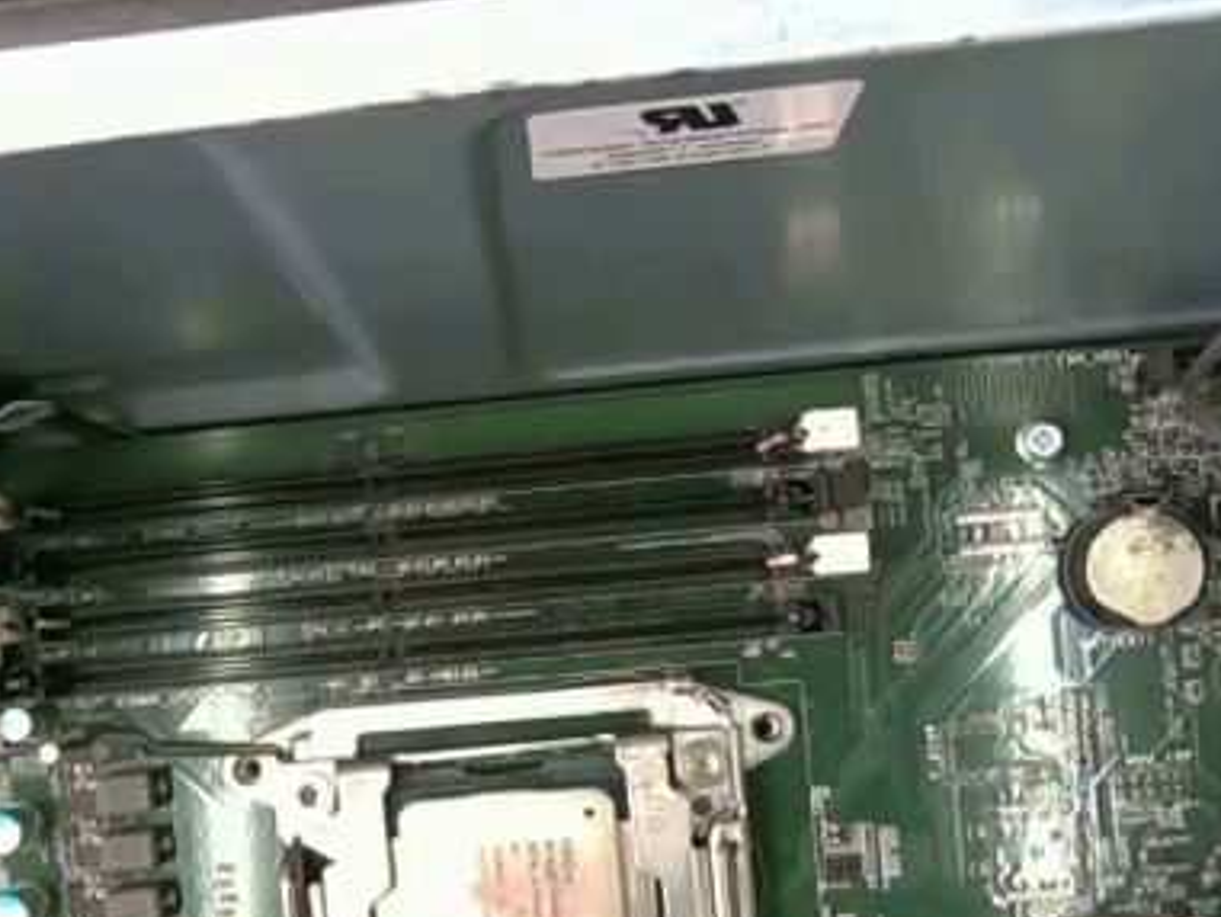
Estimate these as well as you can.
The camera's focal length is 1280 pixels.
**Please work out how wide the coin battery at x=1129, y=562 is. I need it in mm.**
24

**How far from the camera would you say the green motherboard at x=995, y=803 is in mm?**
224

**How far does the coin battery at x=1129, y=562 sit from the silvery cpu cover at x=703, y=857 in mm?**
89

